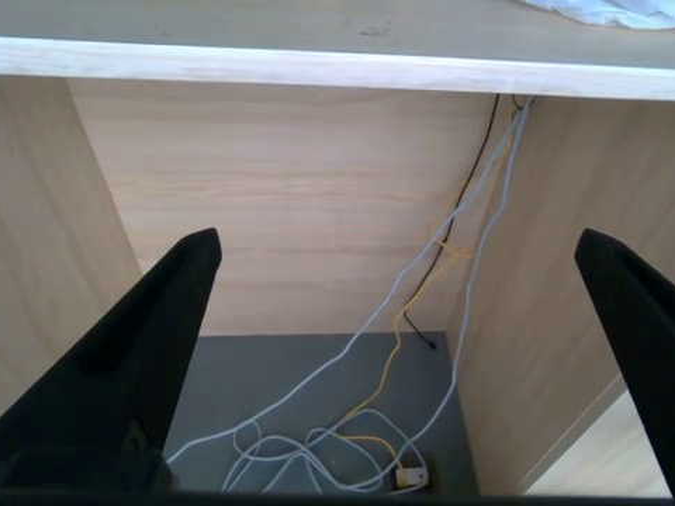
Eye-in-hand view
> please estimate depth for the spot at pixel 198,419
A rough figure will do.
approx. 106 cm
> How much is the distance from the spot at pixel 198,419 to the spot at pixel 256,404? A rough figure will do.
approx. 13 cm
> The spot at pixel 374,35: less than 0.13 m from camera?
no
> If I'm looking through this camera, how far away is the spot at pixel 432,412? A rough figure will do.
approx. 106 cm
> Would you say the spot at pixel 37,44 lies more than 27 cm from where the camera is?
no
